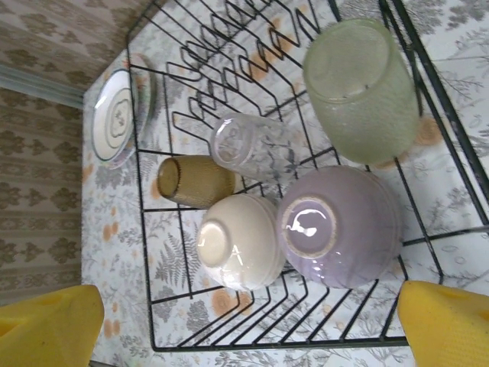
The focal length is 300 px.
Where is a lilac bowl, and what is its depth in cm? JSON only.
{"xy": [340, 223], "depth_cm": 22.7}
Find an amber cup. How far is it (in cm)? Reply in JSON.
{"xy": [191, 180], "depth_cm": 34.9}
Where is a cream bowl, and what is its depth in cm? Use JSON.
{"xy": [240, 254], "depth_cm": 30.3}
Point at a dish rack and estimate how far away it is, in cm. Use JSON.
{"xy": [269, 307], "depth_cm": 36.6}
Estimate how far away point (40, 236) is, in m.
0.77
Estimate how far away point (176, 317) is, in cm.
48.2
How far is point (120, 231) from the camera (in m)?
0.64
